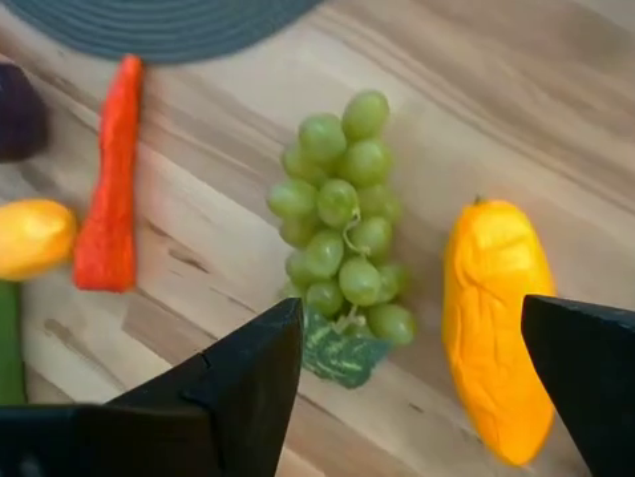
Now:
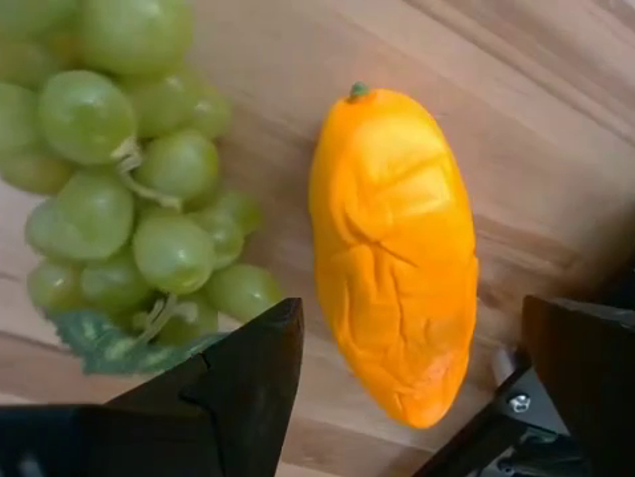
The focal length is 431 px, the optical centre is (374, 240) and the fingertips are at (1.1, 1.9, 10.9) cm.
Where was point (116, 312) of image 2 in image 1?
[324, 314]
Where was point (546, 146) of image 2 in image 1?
[626, 249]
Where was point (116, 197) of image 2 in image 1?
[336, 244]
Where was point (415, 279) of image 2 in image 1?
[505, 315]
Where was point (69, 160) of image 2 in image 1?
[322, 221]
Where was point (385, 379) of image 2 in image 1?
[483, 397]
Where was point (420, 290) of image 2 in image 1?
[510, 323]
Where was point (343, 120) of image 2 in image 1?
[469, 214]
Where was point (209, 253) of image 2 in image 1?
[378, 285]
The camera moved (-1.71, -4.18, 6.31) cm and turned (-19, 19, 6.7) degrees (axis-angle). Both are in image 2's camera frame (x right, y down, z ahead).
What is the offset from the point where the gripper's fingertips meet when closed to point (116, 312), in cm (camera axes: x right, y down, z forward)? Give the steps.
In image 1: (324, 314)
Lens distortion: small
With the camera's turn undone = (324, 314) rotated by (19, -19, -6.7) degrees = (168, 184)
Shift in y = 184 - 312 = -128 px
Pixels from centre = 184 - 240 = -56 px
Depth = (focal length * move down - pixels from centre * move ahead) / shift = (431 * (-4.18) - (-56) * 6.31) / (-128) = (-1801.58 - (-353.36)) / (-128) = -1448.22 / (-128) = 11.3 cm
Right of the camera = (x - centre x) * depth / focal length = (116 - 374) * 11.3 / 431 = -6.8 cm
Down from the camera = (y - centre y) * depth / focal length = (312 - 240) * 11.3 / 431 = 1.9 cm
From the fingertips = (right, down, depth) - fingertips = (-6.8, 1.9, 11.3) - (1.1, 1.9, 10.9) = (-7.9, 0.0, 0.4) cm
Between the fingers? no
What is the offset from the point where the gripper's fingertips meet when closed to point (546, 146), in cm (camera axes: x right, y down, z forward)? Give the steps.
In image 1: (626, 249)
Lens distortion: small
With the camera's turn undone = (626, 249) rotated by (19, -19, -6.7) degrees = (459, 89)
Shift in x = 459 - 546 = -87 px
Pixels from centre = 459 - 374 = 85 px
Depth = (focal length * move right - pixels from centre * move ahead) / shift = (431 * (-1.71) - 85 * 6.31) / (-87) = (-737.01 - 536.35) / (-87) = -1273.36 / (-87) = 14.6 cm
Right of the camera = (x - centre x) * depth / focal length = (546 - 374) * 14.6 / 431 = 5.8 cm
Down from the camera = (y - centre y) * depth / focal length = (146 - 240) * 14.6 / 431 = -3.2 cm
From the fingertips = (right, down, depth) - fingertips = (5.8, -3.2, 14.6) - (1.1, 1.9, 10.9) = (4.7, -5.1, 3.7) cm
Between the fingers? no
